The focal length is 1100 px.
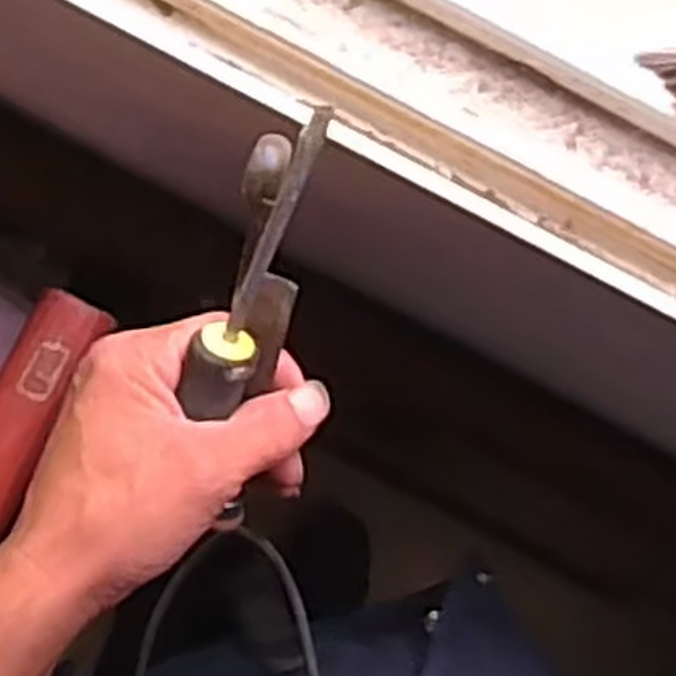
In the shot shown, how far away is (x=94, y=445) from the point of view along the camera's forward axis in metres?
0.381

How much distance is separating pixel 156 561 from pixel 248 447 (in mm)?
52

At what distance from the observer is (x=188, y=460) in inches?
14.93

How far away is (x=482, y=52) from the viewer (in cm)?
44.6

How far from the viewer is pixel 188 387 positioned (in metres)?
0.398

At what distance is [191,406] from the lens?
1.303 feet

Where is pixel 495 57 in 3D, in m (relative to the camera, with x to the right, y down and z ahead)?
(0.059, -0.109, 0.448)

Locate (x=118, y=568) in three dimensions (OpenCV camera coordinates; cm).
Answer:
(-7.7, 8.1, 37.7)

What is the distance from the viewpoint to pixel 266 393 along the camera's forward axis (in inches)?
16.31

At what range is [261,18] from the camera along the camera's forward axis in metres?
0.409

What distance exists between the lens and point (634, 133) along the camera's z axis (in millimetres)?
453

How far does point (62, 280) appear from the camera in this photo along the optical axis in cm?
78.0

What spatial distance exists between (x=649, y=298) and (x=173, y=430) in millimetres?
190

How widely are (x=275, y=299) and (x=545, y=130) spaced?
0.436ft

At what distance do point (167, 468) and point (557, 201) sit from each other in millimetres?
187

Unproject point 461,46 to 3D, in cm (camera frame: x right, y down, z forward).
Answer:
(4.6, -11.3, 44.5)
